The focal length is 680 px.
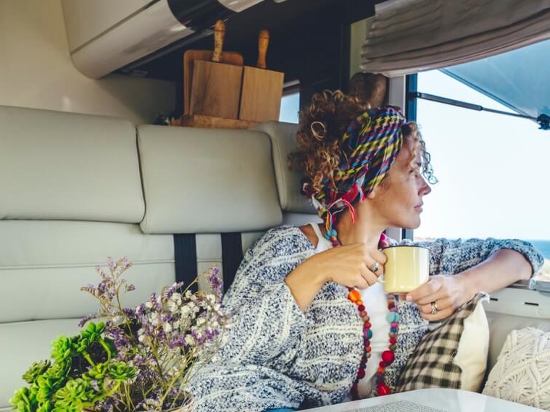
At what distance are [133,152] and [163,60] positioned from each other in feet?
6.68

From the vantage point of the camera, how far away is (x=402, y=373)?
1840 millimetres

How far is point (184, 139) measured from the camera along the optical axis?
2.00 m

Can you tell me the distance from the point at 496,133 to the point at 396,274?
1.35 meters

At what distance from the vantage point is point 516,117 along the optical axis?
7.76ft

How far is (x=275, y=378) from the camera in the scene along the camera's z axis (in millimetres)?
1659

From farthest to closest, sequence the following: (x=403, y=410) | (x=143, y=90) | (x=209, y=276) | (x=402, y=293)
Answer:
(x=143, y=90)
(x=402, y=293)
(x=403, y=410)
(x=209, y=276)

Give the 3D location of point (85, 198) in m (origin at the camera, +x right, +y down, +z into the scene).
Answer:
(-0.48, -0.02, 1.81)

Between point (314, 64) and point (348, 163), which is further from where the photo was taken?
point (314, 64)

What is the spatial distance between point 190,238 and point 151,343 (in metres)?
1.24

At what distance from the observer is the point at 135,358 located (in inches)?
29.0

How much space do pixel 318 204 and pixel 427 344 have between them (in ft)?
1.64

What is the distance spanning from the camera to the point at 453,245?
2.05 m

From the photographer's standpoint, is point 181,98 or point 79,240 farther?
point 181,98

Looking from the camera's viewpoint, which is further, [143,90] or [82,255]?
[143,90]

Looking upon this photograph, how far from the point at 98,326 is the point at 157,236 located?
1.20 m

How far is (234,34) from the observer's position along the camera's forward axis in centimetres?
366

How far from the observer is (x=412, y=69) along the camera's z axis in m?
2.44

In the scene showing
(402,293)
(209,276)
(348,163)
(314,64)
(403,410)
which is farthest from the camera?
(314,64)

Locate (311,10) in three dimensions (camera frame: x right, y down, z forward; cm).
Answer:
(17, -88, 309)

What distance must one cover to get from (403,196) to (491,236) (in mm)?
499

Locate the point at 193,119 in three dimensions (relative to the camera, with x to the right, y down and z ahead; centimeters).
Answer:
(-30, -32, 257)

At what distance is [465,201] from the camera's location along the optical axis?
268 centimetres
